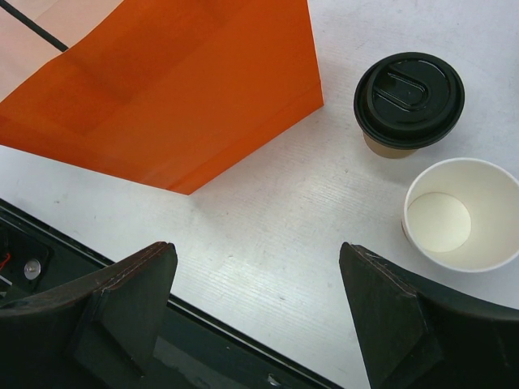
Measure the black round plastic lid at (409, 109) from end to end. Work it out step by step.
Physical size ≈ 8.3 cm
Opposite edges: (409, 53), (409, 148)
Size in the image = 148 − 53 = 95 px
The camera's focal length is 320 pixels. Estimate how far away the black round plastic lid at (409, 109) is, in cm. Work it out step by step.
Distance = focal length × physical size / size in the image = 320 × 8.3 / 95 = 28.0 cm
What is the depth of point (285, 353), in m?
0.357
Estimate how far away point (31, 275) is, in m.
0.458
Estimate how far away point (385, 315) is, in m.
0.097
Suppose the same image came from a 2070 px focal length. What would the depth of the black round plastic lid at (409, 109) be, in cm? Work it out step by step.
Distance = focal length × physical size / size in the image = 2070 × 8.3 / 95 = 180.9 cm
